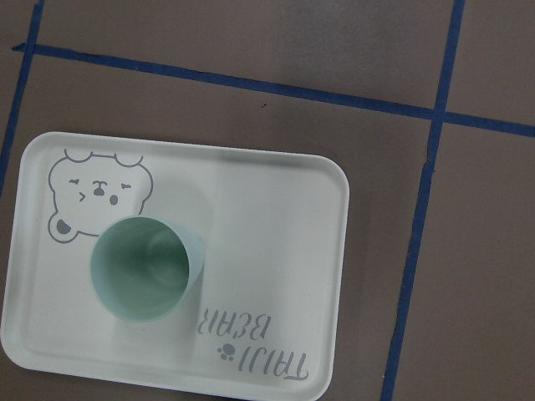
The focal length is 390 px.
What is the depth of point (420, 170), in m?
0.35
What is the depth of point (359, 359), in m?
0.34
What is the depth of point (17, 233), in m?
0.36
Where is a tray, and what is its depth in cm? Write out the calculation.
Location: (276, 242)
Edges: (9, 252), (340, 283)
Apparent span = √((340 - 9)² + (283 - 252)²) = 332 px
Real span ≈ 30.7 cm
Distance = focal length · real span / apparent span = 390 · 30.7 / 332 = 36.1 cm
